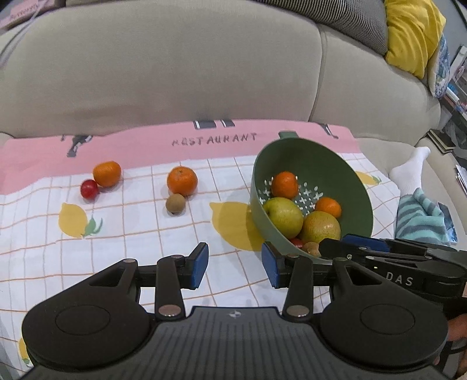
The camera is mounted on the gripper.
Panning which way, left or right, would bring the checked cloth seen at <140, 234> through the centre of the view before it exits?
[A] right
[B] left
B
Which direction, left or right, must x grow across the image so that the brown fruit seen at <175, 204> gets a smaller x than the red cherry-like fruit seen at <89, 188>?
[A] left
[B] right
A
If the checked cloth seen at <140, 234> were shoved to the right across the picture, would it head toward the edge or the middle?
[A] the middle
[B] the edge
A
